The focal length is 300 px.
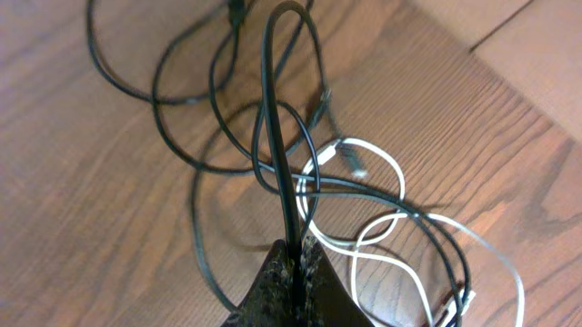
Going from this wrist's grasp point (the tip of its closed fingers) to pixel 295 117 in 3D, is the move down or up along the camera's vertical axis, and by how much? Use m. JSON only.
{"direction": "up", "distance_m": 0.077}

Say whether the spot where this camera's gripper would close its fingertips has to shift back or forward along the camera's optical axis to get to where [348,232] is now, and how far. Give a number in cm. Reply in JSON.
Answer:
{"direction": "forward", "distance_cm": 16.9}

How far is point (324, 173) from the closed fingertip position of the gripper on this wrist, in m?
0.182

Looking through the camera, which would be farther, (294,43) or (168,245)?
(294,43)

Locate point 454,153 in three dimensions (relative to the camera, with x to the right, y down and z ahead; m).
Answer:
(0.155, -0.008, 0.274)

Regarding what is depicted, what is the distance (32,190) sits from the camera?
10.67 inches

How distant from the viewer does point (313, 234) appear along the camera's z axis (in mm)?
263

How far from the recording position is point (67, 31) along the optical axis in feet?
0.970

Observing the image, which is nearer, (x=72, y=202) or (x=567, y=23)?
(x=567, y=23)

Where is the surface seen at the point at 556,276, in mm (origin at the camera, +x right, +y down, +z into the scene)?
(237, 101, 258)

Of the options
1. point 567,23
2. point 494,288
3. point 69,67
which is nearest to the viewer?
point 567,23

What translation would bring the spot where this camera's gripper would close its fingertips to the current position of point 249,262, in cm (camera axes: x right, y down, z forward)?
(-3.4, 5.3, 16.6)

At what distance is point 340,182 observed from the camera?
0.270 metres

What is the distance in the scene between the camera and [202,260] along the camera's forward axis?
0.261 meters

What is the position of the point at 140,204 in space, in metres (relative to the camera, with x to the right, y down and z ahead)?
(-0.135, 0.039, 0.268)

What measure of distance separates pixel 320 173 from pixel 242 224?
0.277ft

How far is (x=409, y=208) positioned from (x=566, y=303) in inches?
6.10

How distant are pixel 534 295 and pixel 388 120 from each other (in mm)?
198

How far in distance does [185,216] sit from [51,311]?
0.457 feet

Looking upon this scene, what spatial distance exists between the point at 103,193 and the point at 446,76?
34.4cm

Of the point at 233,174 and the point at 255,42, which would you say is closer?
the point at 233,174

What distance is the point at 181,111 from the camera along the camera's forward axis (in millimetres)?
282

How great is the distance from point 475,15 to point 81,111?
37.7 centimetres

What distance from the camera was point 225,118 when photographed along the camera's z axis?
280 millimetres

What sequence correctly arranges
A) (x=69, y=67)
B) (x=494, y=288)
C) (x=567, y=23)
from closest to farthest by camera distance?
(x=567, y=23)
(x=494, y=288)
(x=69, y=67)

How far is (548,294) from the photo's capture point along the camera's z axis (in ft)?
0.838

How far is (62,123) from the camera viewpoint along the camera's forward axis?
0.921ft
